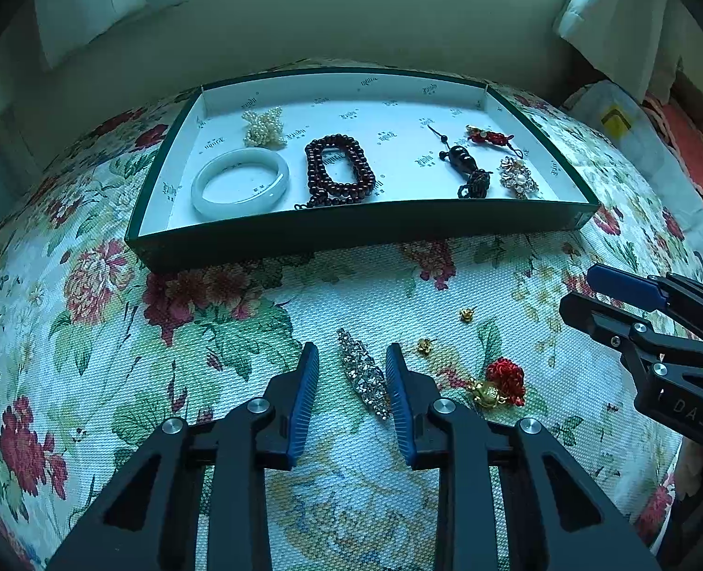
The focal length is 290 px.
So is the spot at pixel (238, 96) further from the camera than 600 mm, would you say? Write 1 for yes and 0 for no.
0
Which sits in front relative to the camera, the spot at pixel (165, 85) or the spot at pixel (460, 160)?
spot at pixel (460, 160)
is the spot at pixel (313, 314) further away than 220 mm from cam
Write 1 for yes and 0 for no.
0
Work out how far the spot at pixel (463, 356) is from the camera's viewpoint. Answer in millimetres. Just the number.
136
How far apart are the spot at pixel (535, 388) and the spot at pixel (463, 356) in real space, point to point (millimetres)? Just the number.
50
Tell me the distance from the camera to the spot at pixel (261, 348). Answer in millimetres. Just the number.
132
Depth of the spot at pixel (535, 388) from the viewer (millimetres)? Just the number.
128
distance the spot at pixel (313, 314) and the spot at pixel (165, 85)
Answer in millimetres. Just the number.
494
